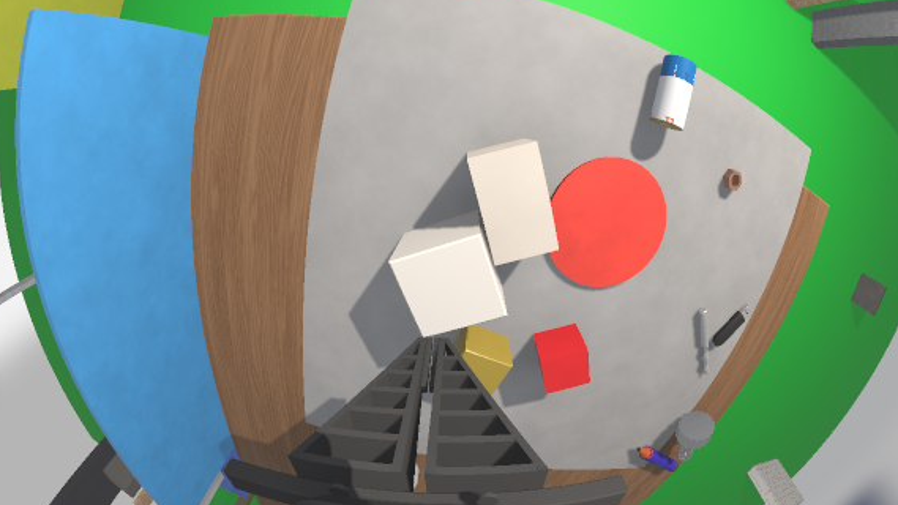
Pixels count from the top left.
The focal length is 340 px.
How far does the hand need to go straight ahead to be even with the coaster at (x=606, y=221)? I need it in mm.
It's 103 mm.
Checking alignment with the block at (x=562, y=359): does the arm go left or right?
Right, as far as I can tell.
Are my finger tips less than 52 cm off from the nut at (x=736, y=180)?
yep
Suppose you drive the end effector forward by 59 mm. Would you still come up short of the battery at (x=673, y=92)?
yep
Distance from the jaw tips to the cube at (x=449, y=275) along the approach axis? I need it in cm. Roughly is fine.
About 6 cm.
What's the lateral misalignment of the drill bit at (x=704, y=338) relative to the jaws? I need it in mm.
Estimate: 254 mm right.
